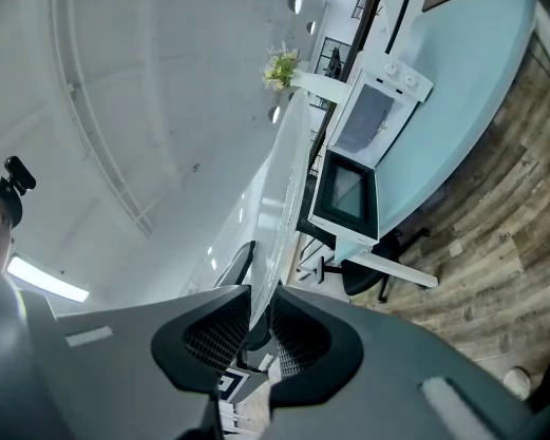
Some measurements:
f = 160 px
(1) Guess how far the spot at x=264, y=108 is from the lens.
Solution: Around 4.77 m.
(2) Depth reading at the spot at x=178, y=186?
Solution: Around 3.31 m.
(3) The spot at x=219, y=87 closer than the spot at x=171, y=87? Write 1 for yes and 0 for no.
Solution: 0
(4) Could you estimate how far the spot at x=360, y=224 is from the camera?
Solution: Around 0.48 m.
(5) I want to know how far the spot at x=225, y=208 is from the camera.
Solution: Around 3.64 m.
